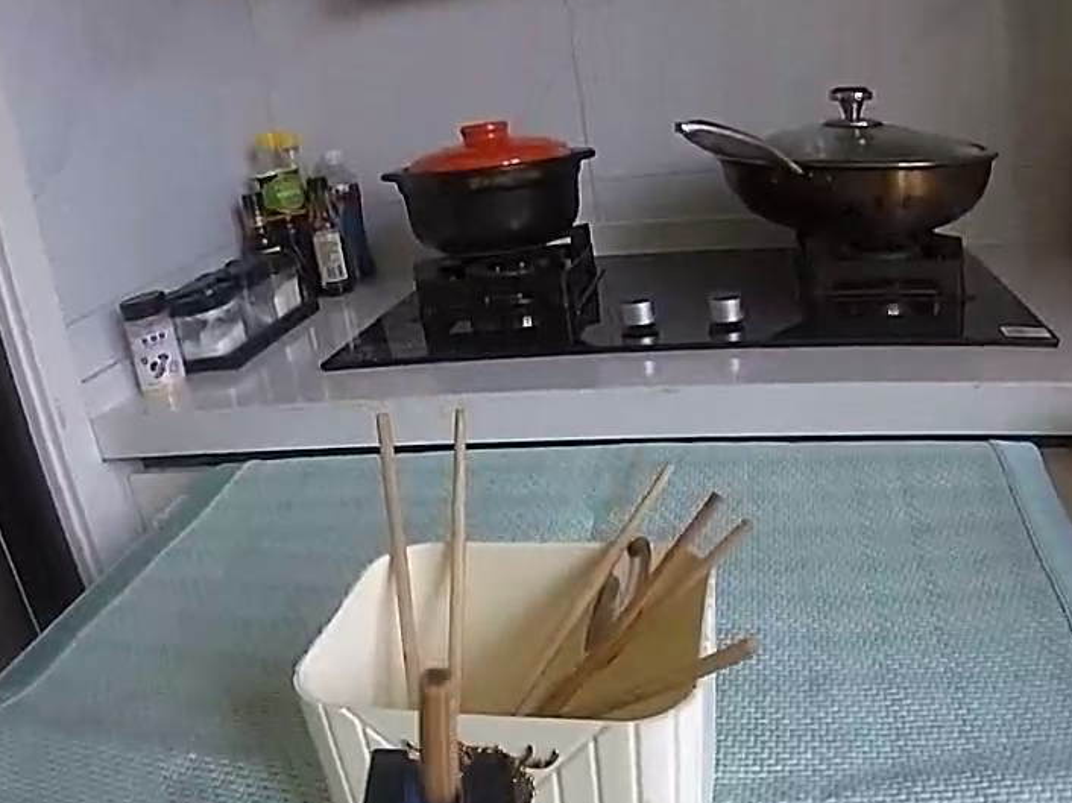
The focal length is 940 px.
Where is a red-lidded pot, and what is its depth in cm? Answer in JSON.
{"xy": [495, 193], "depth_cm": 98.6}
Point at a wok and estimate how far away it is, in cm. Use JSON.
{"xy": [875, 187], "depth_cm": 80.0}
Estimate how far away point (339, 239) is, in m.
1.30
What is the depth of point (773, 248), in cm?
117.7
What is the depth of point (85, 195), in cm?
96.2
